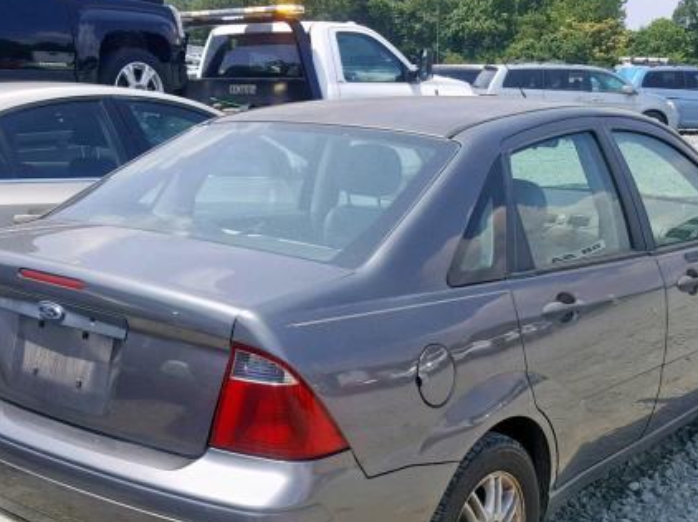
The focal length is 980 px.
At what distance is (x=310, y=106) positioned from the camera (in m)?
3.81

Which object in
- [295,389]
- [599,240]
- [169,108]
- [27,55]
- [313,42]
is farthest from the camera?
[313,42]

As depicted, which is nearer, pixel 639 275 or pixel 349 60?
pixel 639 275

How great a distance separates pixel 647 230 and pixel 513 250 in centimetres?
96

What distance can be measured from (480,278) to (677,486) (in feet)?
6.16

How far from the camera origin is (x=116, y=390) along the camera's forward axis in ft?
8.32

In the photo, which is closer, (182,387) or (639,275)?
(182,387)

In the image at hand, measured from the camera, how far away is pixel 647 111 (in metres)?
22.5

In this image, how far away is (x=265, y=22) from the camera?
1094 cm

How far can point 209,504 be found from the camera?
233 cm

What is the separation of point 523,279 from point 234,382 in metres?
1.13

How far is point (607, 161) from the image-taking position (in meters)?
3.77

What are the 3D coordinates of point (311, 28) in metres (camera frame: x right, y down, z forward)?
(-0.41, -2.56, 10.87)

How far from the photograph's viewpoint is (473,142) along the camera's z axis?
3179 mm

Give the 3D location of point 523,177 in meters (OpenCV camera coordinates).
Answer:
(0.58, -0.28, 3.31)

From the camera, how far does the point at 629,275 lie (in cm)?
361

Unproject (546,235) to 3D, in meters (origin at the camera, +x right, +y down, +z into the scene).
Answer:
(0.66, -0.09, 3.33)

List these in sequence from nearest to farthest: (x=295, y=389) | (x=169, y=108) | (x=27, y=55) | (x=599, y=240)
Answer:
1. (x=295, y=389)
2. (x=599, y=240)
3. (x=169, y=108)
4. (x=27, y=55)

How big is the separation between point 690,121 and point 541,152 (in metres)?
23.4

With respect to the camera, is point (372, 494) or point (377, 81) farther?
point (377, 81)

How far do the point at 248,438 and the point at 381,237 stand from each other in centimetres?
76

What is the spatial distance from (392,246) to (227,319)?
60cm

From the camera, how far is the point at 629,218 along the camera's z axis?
149 inches
